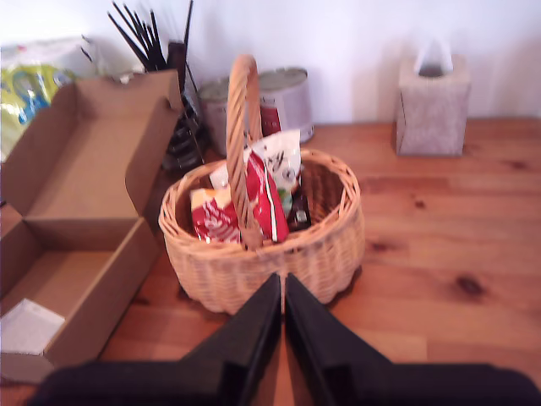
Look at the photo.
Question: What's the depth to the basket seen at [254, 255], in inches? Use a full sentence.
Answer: The basket seen at [254, 255] is at a depth of 13.2 in.

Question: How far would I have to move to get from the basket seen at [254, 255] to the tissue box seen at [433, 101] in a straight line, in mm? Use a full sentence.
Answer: The estimated distance from the tissue box seen at [433, 101] to the basket seen at [254, 255] is 380 mm.

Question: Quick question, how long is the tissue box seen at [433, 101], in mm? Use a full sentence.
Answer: From one end to the other, the tissue box seen at [433, 101] is roughly 176 mm.

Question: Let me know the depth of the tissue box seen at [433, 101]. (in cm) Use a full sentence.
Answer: Measured from the camera, the tissue box seen at [433, 101] is 55.3 cm away.

